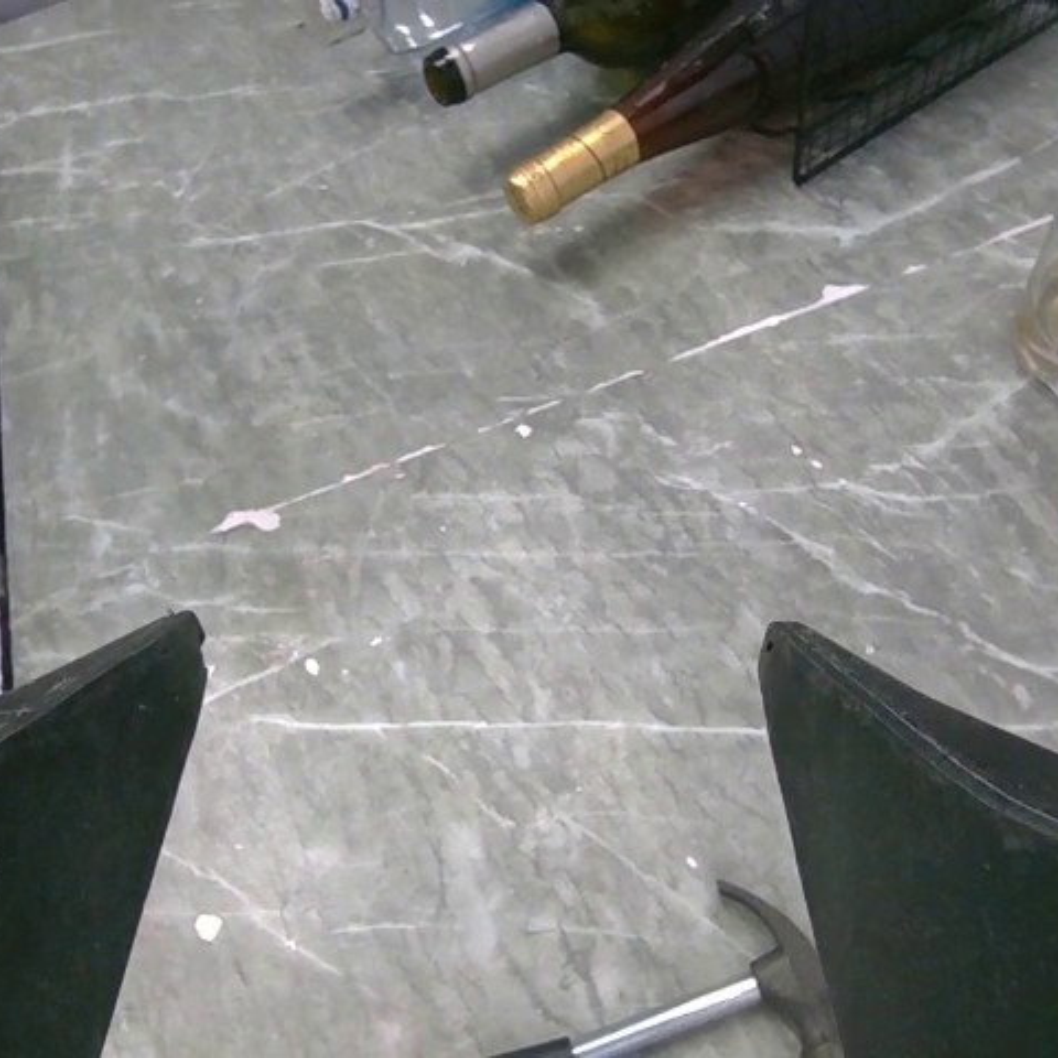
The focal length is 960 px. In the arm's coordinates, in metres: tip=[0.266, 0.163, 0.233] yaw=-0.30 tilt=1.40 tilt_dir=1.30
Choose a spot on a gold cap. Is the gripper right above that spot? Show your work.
Gold cap: at (596, 153)
Where the gripper would land: (600, 888)
Offset right in the image ≈ 0.016 m
Offset up in the image ≈ 0.320 m
Image right, in the arm's axes = (cos(yaw), sin(yaw)) = (cos(-0.30), sin(-0.30)) = (0.955, -0.296)
Image up, in the arm's axes = (-sin(yaw), cos(yaw)) = (0.296, 0.955)
Move = offset right × image right + offset up × image up = 0.016 × (0.955, -0.296) + 0.320 × (0.296, 0.955) = (0.110, 0.301) m
Goal = tip + move = (0.266, 0.163) + (0.110, 0.301) = (0.376, 0.464) m
Length of the move = √(0.110² + 0.301²) = 0.320 m
Lined up (within 0.02 m)? 0.320 ≥ 0.02, so no
